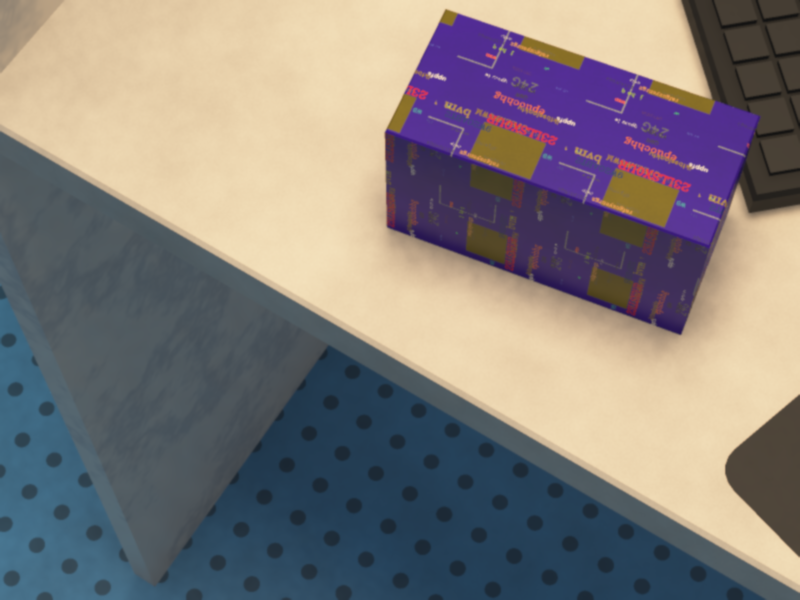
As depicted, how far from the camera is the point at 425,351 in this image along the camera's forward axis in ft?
2.377

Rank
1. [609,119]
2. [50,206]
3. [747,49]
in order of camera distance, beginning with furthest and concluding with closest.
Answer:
[50,206]
[747,49]
[609,119]

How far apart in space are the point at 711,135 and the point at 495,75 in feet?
0.285

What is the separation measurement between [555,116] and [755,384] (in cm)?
13.9

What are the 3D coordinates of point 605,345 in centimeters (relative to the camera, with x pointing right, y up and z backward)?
(8.4, -1.9, -72.5)

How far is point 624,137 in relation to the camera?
2.224ft

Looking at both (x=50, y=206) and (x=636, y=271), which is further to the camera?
(x=50, y=206)

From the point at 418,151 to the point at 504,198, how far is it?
0.126 ft

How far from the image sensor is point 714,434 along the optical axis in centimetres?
70.8

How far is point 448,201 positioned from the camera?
707 mm

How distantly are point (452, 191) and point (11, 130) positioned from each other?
20.7cm

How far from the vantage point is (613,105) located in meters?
0.684

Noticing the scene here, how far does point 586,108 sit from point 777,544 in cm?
18.5

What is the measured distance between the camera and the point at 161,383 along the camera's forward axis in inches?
45.97

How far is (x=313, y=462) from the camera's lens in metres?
1.432

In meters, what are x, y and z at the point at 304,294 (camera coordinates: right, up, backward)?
(-0.040, 0.002, -0.736)

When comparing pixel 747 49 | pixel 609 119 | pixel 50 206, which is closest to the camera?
pixel 609 119

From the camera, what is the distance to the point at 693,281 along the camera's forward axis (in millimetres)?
684

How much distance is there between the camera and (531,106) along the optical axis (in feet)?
2.244

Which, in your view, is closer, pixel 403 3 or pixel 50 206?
pixel 403 3

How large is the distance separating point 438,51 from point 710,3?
6.06 inches

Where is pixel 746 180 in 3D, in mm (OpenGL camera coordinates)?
(146, 50, -745)
